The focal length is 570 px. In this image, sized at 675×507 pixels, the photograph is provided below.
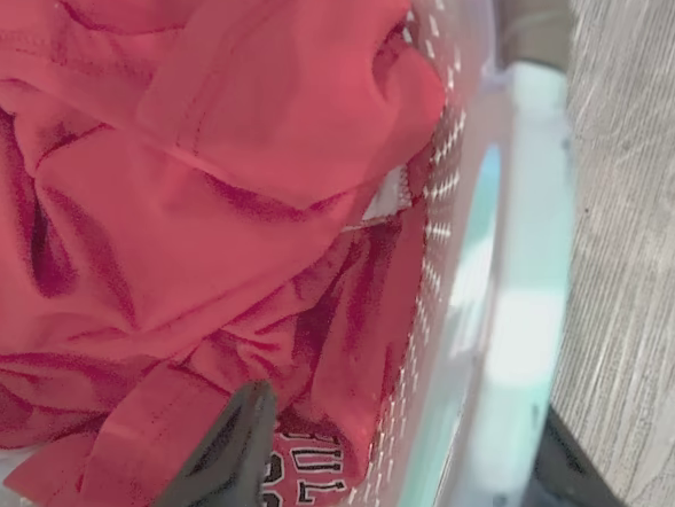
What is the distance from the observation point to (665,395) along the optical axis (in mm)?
247

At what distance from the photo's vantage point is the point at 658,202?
242 mm

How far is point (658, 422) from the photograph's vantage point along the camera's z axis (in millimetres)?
248

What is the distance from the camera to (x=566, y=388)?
0.829 ft

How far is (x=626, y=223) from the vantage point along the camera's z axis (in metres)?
0.245

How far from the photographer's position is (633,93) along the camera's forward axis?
24.1 cm

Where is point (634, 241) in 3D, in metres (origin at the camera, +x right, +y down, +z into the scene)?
(0.132, -0.005, 0.245)

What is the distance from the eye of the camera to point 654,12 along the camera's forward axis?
237 millimetres

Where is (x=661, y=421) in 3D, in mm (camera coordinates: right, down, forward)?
(151, 78, 247)

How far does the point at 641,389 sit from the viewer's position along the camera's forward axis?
0.814 feet

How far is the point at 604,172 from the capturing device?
0.244 meters
